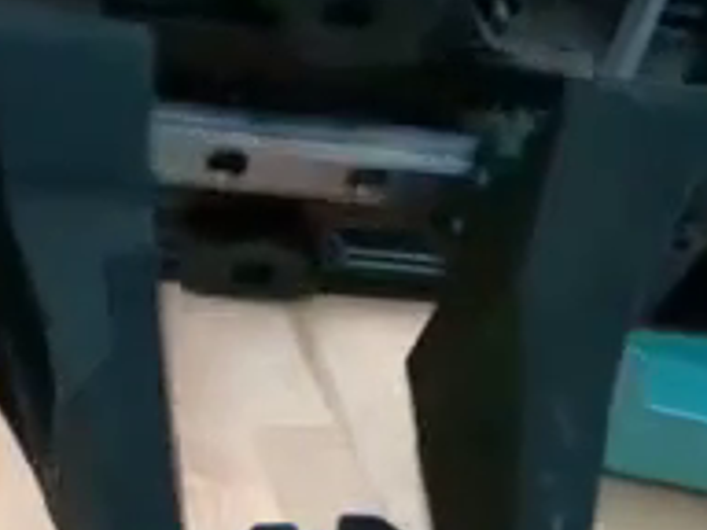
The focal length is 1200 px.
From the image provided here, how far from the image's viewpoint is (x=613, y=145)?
5.96 inches

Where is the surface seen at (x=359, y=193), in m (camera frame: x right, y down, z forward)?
(0.000, -0.010, 0.176)

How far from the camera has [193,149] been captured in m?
0.164

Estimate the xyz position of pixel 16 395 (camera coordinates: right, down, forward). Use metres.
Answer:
(-0.039, 0.015, 0.134)

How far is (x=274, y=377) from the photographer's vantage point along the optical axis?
57.7 cm

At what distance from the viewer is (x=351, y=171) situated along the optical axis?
0.172m

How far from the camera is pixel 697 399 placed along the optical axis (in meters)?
0.676

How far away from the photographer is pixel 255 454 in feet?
1.712

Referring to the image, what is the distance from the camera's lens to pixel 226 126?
16.3 cm

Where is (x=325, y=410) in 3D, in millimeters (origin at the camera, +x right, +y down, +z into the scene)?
(-15, 69, 567)

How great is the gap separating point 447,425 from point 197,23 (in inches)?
2.41

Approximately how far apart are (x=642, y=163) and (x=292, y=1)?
1.89 inches

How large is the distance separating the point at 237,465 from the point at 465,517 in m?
0.379

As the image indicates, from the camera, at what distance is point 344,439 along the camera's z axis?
0.551 meters

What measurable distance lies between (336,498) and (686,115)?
1.252 ft

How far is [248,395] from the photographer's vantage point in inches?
21.99

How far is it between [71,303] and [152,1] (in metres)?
0.046

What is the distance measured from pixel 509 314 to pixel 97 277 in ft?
0.162
